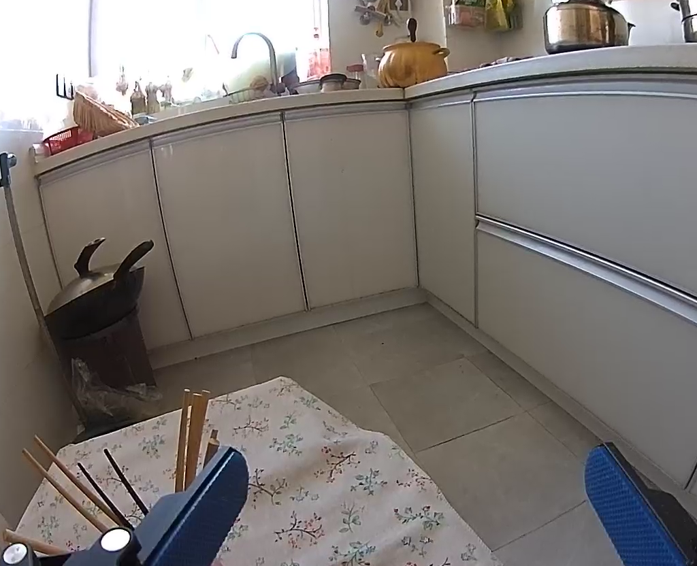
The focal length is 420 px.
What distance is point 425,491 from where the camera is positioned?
0.415 meters

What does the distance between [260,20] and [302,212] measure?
102.2 centimetres

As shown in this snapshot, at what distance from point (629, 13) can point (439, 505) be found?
1.373 m

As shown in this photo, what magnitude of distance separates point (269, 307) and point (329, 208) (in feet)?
1.208

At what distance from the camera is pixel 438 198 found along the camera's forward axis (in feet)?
3.941

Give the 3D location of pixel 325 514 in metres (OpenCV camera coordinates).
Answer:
(-0.033, 0.250, 0.409)

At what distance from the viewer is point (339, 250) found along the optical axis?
136.6cm

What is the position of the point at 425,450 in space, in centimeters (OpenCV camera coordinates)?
(15.8, 35.5, 82.9)

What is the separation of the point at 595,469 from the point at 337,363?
115.5 cm

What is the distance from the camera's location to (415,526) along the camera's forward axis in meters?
0.371

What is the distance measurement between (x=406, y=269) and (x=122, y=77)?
58.85 inches

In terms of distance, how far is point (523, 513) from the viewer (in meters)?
0.620

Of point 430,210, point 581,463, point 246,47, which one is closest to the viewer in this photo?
point 581,463

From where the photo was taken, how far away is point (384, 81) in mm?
1247

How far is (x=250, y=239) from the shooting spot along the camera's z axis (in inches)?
50.07

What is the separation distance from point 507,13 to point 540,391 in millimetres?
1416

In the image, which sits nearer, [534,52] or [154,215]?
[154,215]

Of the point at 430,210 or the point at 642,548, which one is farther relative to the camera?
the point at 430,210

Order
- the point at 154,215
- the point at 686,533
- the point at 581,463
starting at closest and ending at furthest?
1. the point at 686,533
2. the point at 581,463
3. the point at 154,215

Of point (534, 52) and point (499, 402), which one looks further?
point (534, 52)

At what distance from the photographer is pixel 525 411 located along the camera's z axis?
88.9cm

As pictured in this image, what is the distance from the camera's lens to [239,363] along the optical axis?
1.289m

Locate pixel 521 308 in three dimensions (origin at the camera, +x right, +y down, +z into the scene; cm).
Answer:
(39.6, 5.4, 90.5)
